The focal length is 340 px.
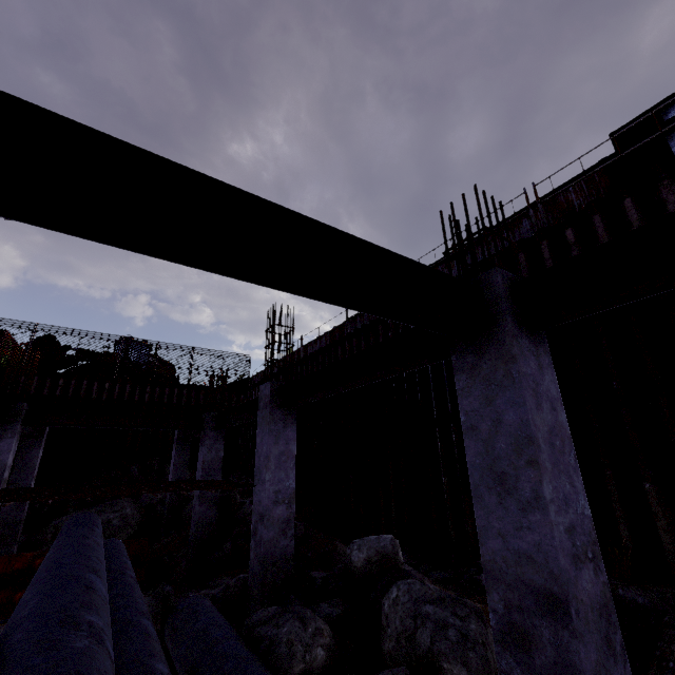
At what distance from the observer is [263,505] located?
613cm

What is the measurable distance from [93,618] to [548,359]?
391cm

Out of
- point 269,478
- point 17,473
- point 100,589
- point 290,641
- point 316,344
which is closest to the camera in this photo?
point 100,589

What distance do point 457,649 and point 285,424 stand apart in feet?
14.0

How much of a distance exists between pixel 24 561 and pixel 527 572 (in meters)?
11.6

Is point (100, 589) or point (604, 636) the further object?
point (100, 589)

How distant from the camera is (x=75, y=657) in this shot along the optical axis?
1670mm

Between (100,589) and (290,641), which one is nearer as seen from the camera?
(100,589)

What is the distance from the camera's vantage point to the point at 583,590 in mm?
2260

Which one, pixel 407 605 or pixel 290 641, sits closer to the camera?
pixel 290 641

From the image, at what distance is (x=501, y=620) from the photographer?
2.45 metres

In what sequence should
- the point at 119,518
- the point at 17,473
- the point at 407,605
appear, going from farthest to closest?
the point at 119,518 → the point at 17,473 → the point at 407,605

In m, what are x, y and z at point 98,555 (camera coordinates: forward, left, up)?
(3.92, 2.77, -2.53)

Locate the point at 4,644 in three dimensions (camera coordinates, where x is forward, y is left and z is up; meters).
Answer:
(1.94, 1.92, -1.77)

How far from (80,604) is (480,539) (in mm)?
2927

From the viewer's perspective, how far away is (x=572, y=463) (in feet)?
8.79

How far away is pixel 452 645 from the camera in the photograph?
11.5 ft

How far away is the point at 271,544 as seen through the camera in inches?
234

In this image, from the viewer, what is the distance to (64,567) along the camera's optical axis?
10.3 feet

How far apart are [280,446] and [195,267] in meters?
5.29

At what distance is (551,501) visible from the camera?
236cm

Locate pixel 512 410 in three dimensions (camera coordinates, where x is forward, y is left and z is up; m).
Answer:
(2.65, -1.37, -0.58)

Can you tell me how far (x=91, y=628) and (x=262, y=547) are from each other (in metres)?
4.28
